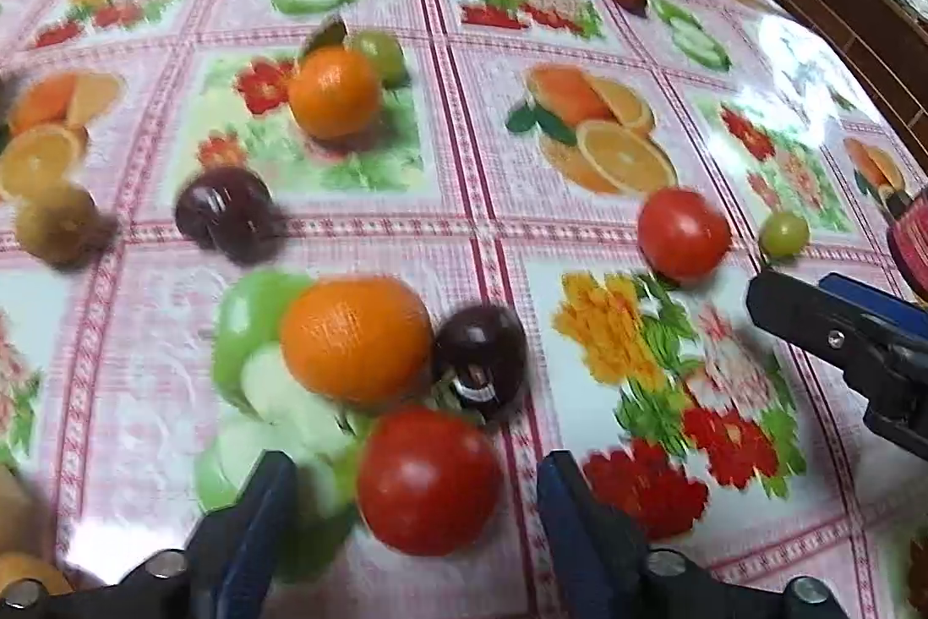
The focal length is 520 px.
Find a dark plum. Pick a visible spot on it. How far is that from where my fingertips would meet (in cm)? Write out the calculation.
Where the fingertips would meet: pixel (415, 463), depth ≈ 13.1 cm
Dark plum: pixel (480, 361), depth ≈ 12.1 cm
Forward = object depth - fingertip depth = 12.1 - 13.1 = -1.0 cm
Right of the fingertips ≈ 1.5 cm
Down from the fingertips ≈ -2.7 cm
Straight-line distance = √(forward² + right² + down²) = √((-1.0)² + 1.5² + (-2.7)²) = 3.2 cm
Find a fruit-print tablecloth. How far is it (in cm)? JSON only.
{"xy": [526, 52], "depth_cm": 23.0}
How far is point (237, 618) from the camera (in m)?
0.071
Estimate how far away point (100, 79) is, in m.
0.189
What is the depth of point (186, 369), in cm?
13.4
